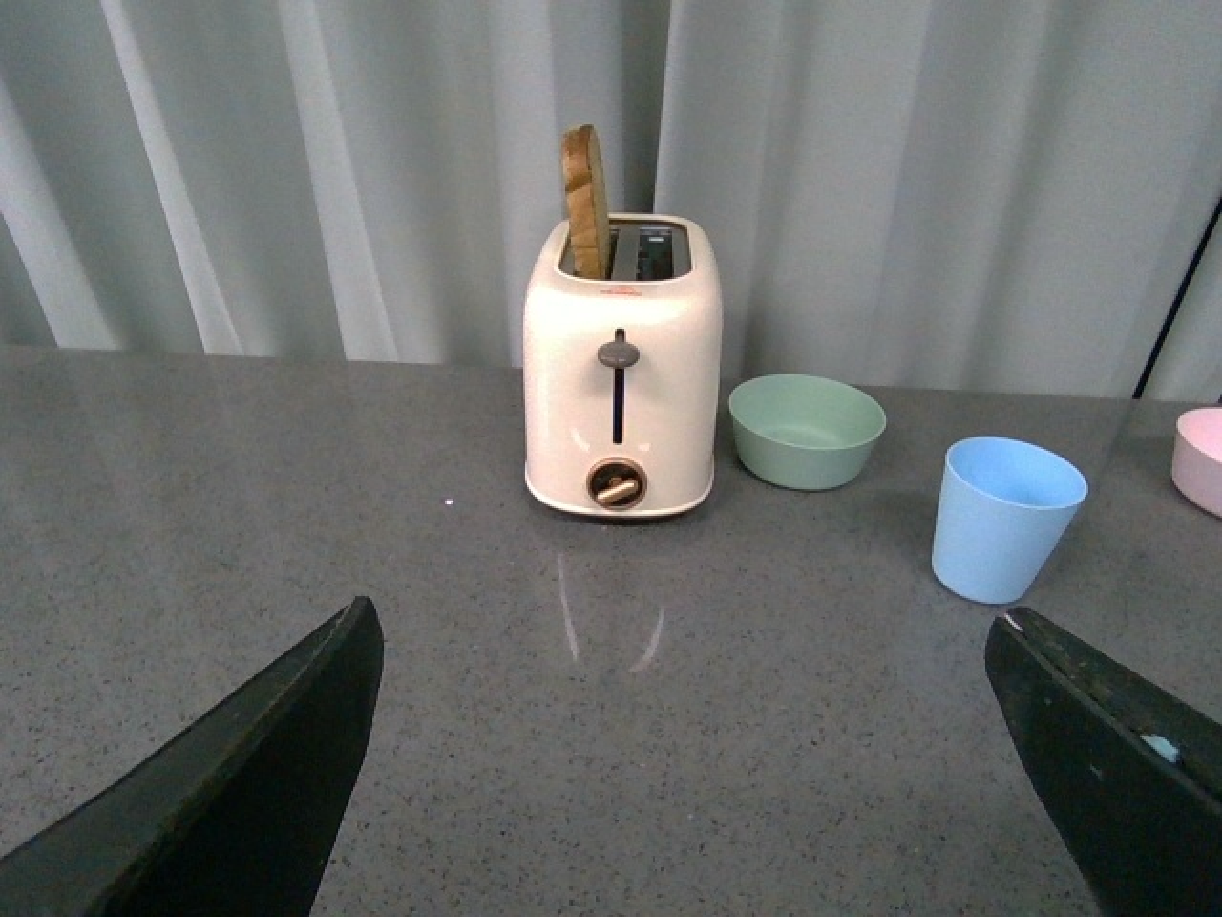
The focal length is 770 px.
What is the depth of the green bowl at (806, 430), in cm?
58.4
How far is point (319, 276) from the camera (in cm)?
73.6
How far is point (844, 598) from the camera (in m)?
0.473
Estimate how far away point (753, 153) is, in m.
0.652
